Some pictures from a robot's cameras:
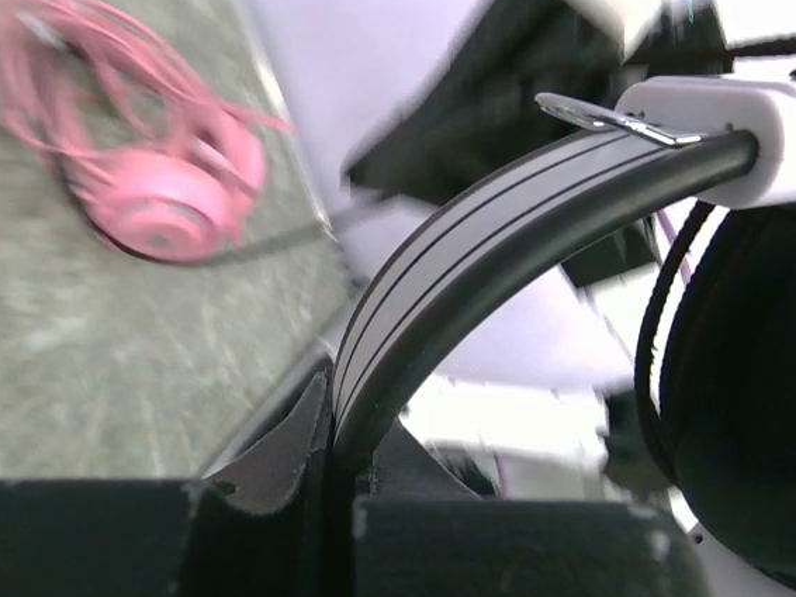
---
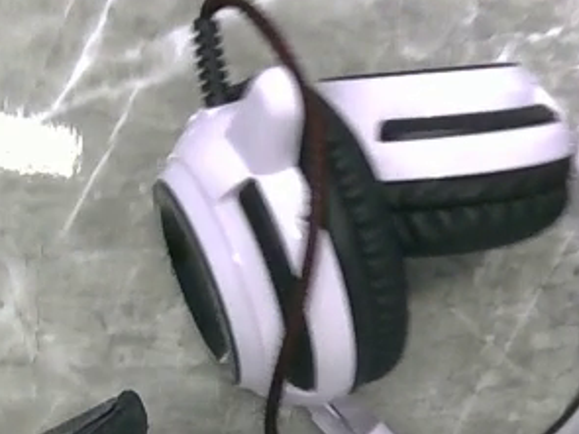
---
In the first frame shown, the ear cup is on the left.
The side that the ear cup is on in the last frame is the right.
